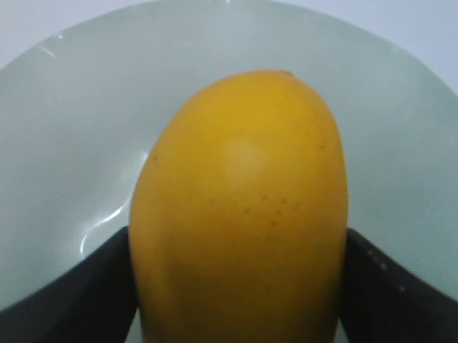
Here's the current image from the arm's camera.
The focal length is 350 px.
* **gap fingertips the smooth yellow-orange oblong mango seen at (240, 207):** 46 mm
